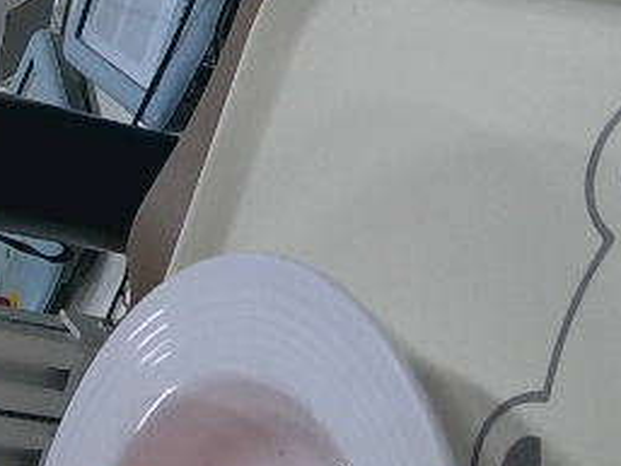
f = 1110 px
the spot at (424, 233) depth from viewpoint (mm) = 282
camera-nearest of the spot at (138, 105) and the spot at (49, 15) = spot at (138, 105)
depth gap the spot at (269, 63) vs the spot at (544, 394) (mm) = 124
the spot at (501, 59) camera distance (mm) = 274
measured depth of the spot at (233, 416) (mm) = 282
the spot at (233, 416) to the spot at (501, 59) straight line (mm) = 111
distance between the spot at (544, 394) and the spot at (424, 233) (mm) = 62
